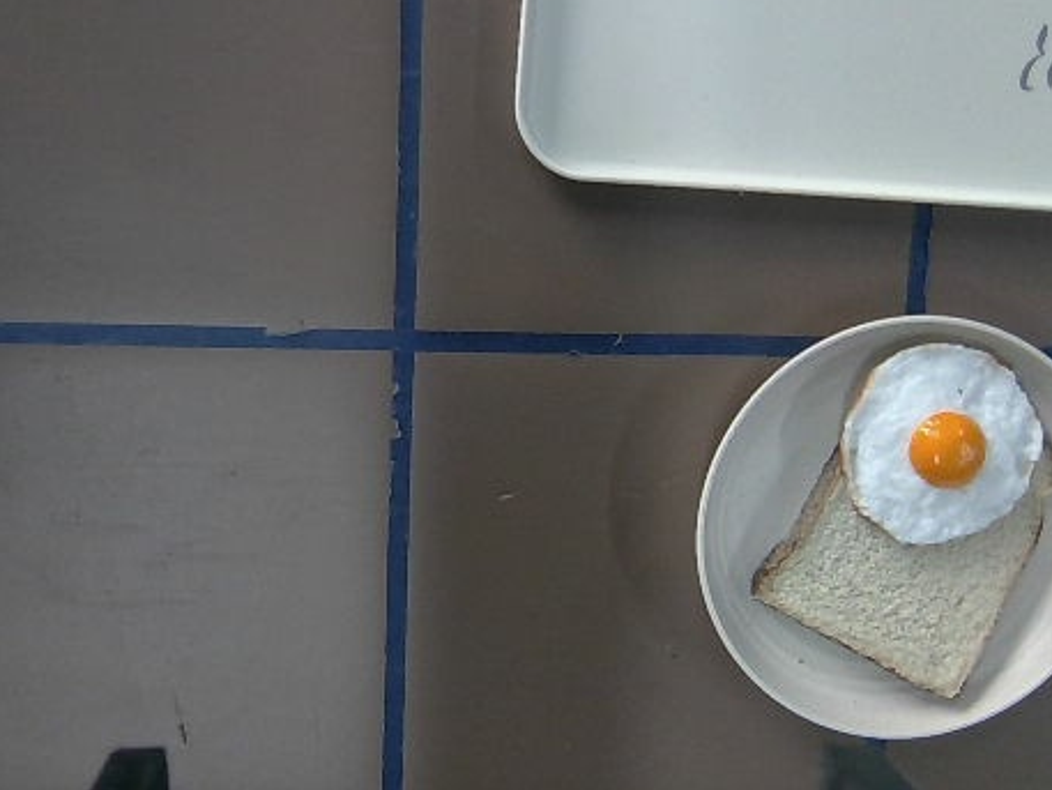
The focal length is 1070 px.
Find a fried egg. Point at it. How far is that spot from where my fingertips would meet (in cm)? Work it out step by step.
Where the fingertips would meet: pixel (484, 774), depth ≈ 16.0 cm
Fried egg: pixel (940, 434), depth ≈ 47.6 cm
Ahead = object depth − fingertip depth = 47.6 − 16.0 = 31.6 cm
Right of the fingertips ≈ 22.7 cm
Down from the fingertips ≈ -3.8 cm
Total distance = √(ahead² + right² + down²) = √(31.6² + 22.7² + (-3.8)²) = 39.1 cm
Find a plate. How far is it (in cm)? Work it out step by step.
Position in the image: (772, 454)
Edge pixels: (908, 316), (908, 738)
Span in pixels = 738 − 316 = 422 px
True span ≈ 19.8 cm
Depth = focal length × true span / span in pixels = 1070 × 19.8 / 422 = 50.2 cm
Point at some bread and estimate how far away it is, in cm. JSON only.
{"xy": [915, 606], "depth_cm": 49.9}
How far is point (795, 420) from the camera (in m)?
0.501
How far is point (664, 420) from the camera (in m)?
0.504
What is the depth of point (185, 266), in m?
0.489
